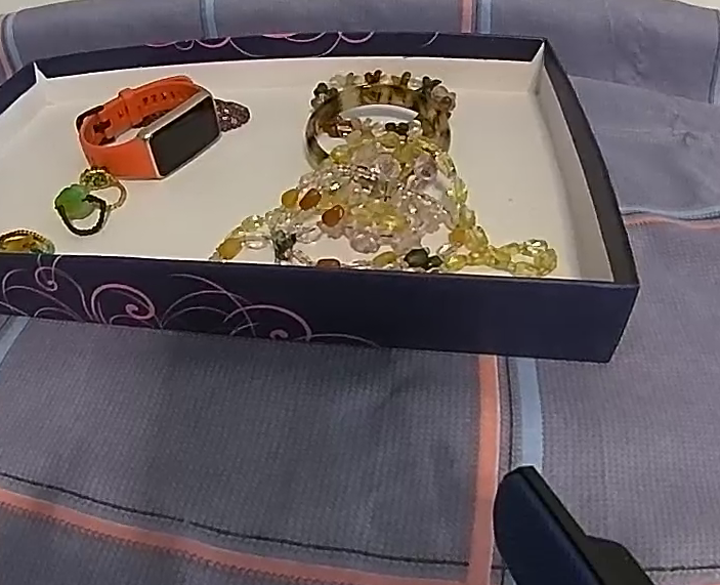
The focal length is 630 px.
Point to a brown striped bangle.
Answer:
(376, 108)

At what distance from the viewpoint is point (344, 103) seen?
11.35 inches

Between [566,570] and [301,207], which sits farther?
[301,207]

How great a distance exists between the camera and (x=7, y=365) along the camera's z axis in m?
0.187

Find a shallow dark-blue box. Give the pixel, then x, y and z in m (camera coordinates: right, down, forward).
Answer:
[233,302], at (-0.038, 0.003, 0.183)

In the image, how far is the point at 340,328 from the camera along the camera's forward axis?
185 mm

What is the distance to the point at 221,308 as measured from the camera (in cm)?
18.6

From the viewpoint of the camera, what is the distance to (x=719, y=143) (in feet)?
0.894

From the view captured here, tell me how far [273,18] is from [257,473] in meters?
0.303

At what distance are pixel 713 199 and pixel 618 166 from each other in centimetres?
4.6

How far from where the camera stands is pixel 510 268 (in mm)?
214

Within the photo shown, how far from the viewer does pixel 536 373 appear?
0.181 m

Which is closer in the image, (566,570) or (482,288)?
(566,570)

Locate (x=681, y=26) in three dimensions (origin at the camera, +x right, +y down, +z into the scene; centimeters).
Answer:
(20.9, -16.2, 33.1)

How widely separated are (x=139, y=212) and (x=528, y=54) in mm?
208

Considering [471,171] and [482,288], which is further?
[471,171]

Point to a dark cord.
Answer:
(85, 205)

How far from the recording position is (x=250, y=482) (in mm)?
156

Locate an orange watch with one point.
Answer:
[146, 130]

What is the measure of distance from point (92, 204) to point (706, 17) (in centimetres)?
37.3

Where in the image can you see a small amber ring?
[22, 241]

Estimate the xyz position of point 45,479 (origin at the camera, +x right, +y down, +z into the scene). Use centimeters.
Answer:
(-8.7, 5.3, 15.4)
